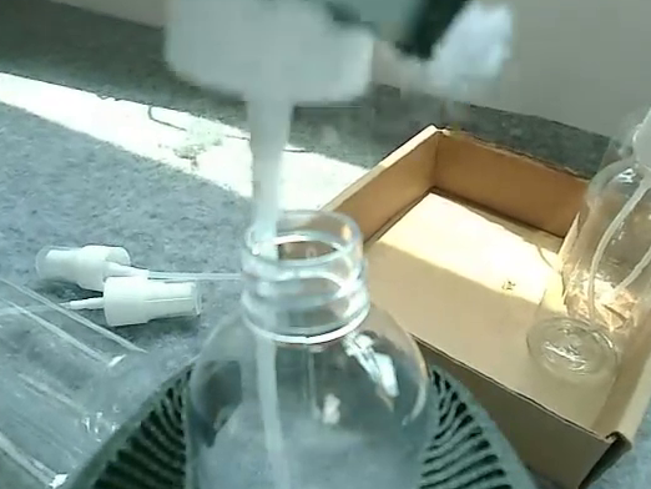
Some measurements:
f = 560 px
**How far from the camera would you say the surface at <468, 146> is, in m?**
~0.331m

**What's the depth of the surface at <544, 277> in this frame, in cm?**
~29.5cm

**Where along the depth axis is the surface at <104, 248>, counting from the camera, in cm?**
~27.5cm

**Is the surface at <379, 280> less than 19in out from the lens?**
yes

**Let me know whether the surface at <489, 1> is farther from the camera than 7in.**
yes

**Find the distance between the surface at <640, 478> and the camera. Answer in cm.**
~21.1cm

